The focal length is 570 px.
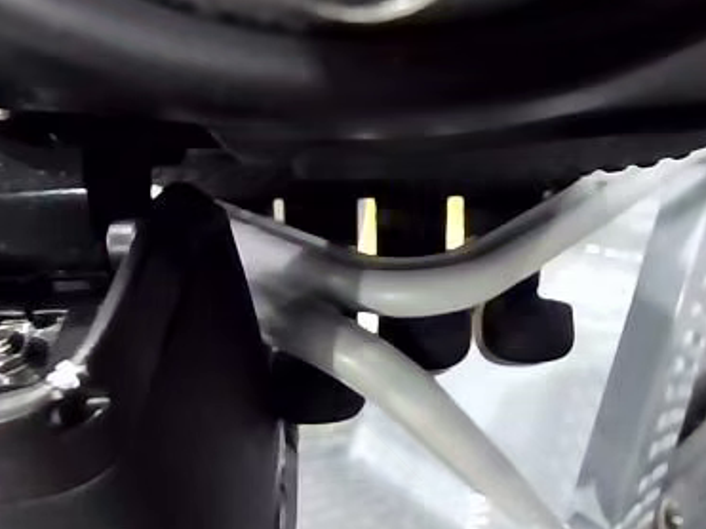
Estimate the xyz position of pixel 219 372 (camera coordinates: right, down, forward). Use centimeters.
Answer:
(-1.6, 1.3, 6.8)

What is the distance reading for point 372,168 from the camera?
0.239 feet

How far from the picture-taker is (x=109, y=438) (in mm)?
51

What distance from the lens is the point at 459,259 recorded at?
0.311 ft

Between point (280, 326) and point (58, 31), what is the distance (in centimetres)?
5.2

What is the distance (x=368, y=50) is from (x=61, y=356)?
1.61 inches

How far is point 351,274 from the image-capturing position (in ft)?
0.293

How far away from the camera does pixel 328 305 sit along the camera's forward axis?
0.090 metres

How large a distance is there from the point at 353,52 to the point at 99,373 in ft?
0.121

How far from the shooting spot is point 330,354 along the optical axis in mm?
87

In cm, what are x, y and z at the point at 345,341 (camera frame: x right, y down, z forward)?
(-0.1, 1.2, 8.8)

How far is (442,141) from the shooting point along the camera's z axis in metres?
0.065

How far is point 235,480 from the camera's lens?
72 millimetres

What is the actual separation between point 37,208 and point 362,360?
5.0 cm

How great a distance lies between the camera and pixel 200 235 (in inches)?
2.58

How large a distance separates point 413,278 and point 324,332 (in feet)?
0.054

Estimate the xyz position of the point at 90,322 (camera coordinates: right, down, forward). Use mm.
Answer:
(-27, 6, 57)

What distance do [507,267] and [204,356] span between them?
54mm
